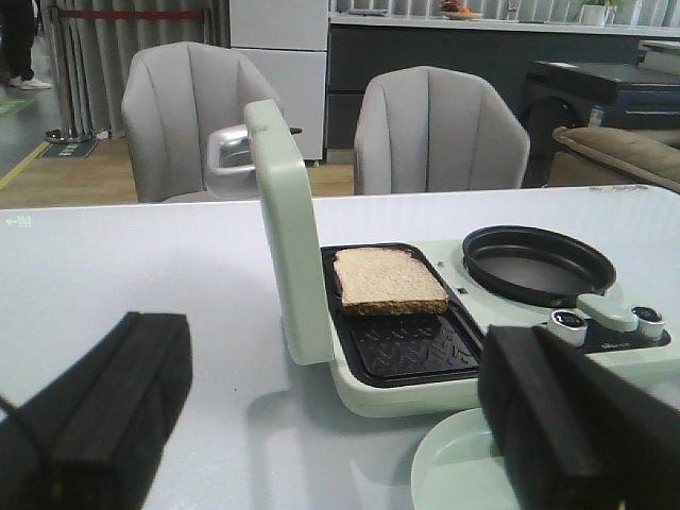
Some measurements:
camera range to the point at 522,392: 8.8 centimetres
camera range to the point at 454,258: 62.3 centimetres
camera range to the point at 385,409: 41.9 centimetres
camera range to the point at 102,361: 8.8 centimetres
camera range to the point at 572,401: 8.4 centimetres
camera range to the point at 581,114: 220.8 centimetres
